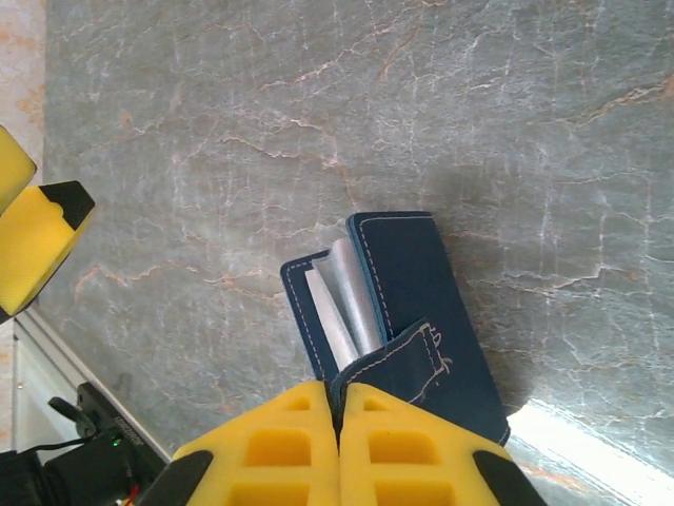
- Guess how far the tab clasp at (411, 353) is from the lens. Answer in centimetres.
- 12.9 centimetres.
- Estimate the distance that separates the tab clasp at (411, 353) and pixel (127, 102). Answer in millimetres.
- My estimate is 339 millimetres.
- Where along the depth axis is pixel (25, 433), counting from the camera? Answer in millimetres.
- Close to 604 millimetres.
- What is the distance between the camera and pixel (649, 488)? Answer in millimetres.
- It's roughly 163 millimetres from the lens.
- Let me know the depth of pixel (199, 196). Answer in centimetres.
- Looks like 30.7 centimetres.
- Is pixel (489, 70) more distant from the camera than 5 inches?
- yes
